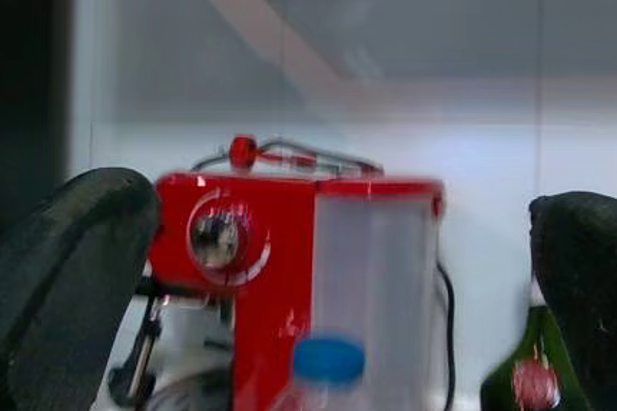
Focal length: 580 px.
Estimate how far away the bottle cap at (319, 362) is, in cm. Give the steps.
True size ≈ 2.9 cm
Opposite edges: (292, 362), (364, 362)
Size in pixels = 364 - 292 = 72 px
Distance = focal length * true size / size in pixels = 580 * 2.9 / 72 = 23.4 cm
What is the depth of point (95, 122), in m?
0.77
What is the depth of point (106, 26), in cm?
78.3
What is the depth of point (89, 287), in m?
0.07
